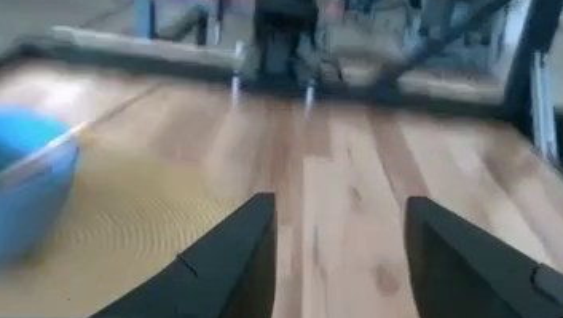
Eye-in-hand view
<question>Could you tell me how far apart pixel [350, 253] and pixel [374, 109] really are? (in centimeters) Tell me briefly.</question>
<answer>Just about 37.1 cm.</answer>
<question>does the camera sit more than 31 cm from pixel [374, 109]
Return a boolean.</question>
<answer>True</answer>
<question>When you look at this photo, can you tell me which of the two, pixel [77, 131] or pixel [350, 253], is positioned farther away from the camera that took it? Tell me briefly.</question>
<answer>I think pixel [77, 131].</answer>
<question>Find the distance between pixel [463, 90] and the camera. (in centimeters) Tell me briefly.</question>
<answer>It's roughly 79.0 cm from the lens.</answer>
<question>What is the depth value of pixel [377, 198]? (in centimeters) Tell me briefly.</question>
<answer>Its depth is about 50.7 cm.</answer>
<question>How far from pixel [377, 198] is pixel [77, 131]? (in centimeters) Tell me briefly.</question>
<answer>Close to 32.1 cm.</answer>
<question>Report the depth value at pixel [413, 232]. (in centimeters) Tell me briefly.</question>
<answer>10.1 cm from the camera.</answer>
